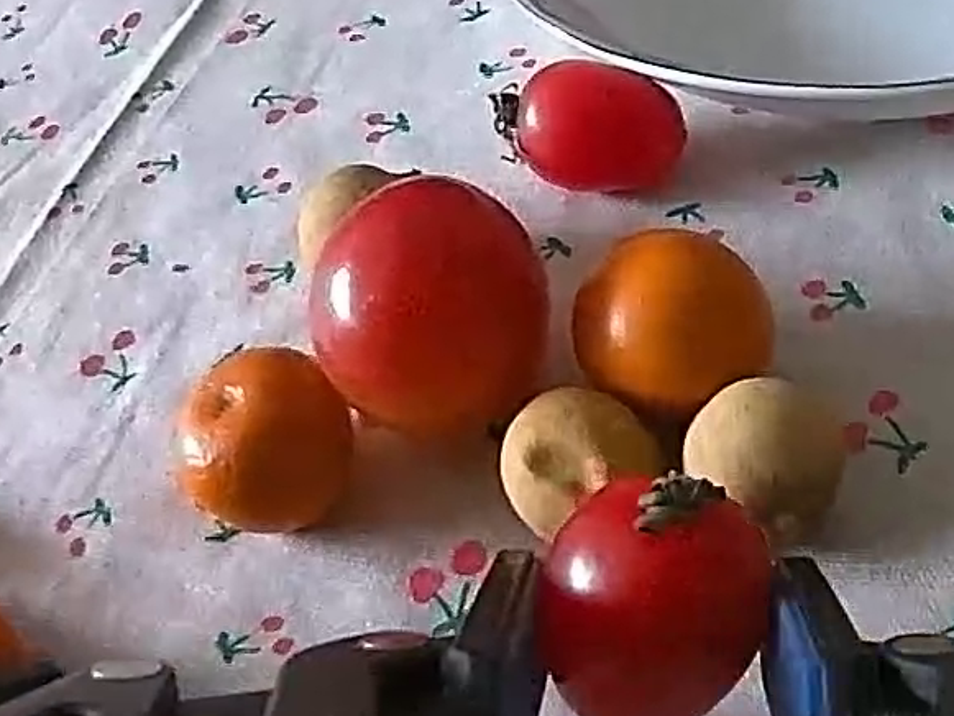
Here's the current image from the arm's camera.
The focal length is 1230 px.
If the robot must leave behind whichever item appears nearer the top of the photo, which of the big red apple at pixel <431, 304> or the small tomato at pixel <600, 127> does it take?
Answer:
the big red apple
A gripper starting at the camera moves straight at a fixed speed. Which of the small tomato at pixel <600, 127> or the red tomato at pixel <657, 603> takes less time to reach?
Answer:
the red tomato
If the red tomato at pixel <657, 603> and the small tomato at pixel <600, 127> were towed in a line straight toward the camera, would the small tomato at pixel <600, 127> be in front?
Answer:
no
Seen from the camera, does reaching the small tomato at pixel <600, 127> from its right put the hand between the big red apple at pixel <431, 304> and the small tomato at pixel <600, 127>?
Answer:
no
With pixel columns counted from the left edge, is the centre column minus the red tomato at pixel <657, 603>'s column negative or positive?
Answer:
negative
To swap the big red apple at pixel <431, 304> and the red tomato at pixel <657, 603>, which way should someone at the camera slide the red tomato at pixel <657, 603>, right or left?
Answer:
left
